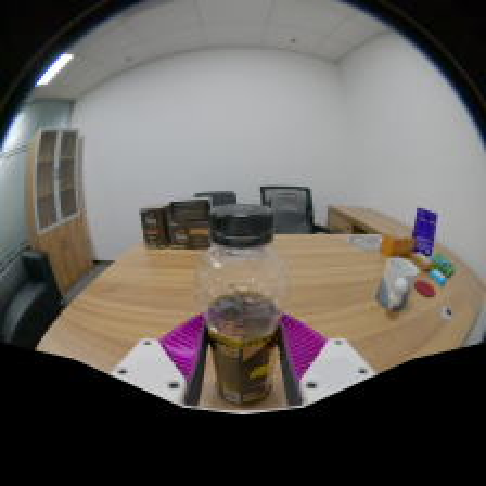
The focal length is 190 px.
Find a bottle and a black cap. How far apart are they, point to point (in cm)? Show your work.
Bottle: pixel (241, 280), depth: about 9.6 cm
Black cap: pixel (231, 224), depth: about 9.4 cm
Gap across the image: about 2.9 cm
Depth gap = 9.6 - 9.4 = 0.2 cm
Distance = sqrt(gap across the image^2 + depth gap^2) = sqrt(2.9^2 + 0.2^2) = 2.9 cm
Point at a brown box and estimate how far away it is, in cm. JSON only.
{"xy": [155, 218], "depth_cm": 60.6}
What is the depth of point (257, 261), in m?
0.100
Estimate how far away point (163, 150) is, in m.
1.595
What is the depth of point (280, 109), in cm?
149.1
